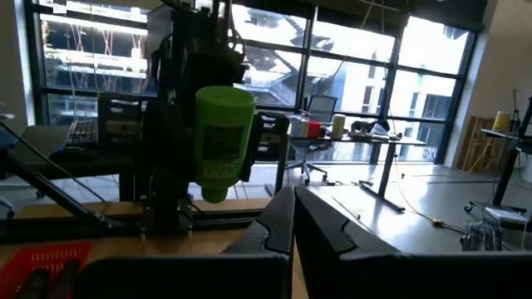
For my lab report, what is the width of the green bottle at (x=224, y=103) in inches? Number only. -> 1.4
